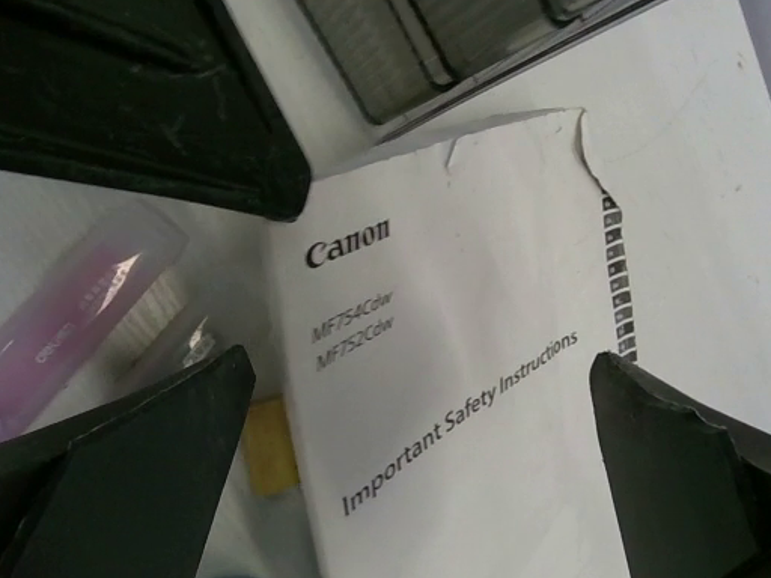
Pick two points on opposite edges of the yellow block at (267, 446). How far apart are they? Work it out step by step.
Actual span ≈ 3.4 cm
Opposite edges: (258, 401), (277, 494)
Span in the image = √((277 - 258)² + (494 - 401)²) = 95 px
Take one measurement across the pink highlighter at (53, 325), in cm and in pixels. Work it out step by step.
Actual span ≈ 2.5 cm
Opposite edges: (26, 300), (89, 358)
Span in the image = √((89 - 26)² + (358 - 300)²) = 86 px
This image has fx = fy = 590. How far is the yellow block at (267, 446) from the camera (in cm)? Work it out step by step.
Distance from the camera = focal length × actual span / span in the image = 590 × 3.4 / 95 = 21.1 cm
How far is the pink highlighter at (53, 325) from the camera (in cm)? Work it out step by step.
Distance from the camera = focal length × actual span / span in the image = 590 × 2.5 / 86 = 17.2 cm
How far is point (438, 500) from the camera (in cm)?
25.3
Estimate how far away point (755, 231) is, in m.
0.390
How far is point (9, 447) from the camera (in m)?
0.084
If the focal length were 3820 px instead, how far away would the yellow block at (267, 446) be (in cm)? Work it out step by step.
Distance from the camera = focal length × actual span / span in the image = 3820 × 3.4 / 95 = 136.7 cm
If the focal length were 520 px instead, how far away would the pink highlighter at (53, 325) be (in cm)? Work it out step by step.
Distance from the camera = focal length × actual span / span in the image = 520 × 2.5 / 86 = 15.1 cm
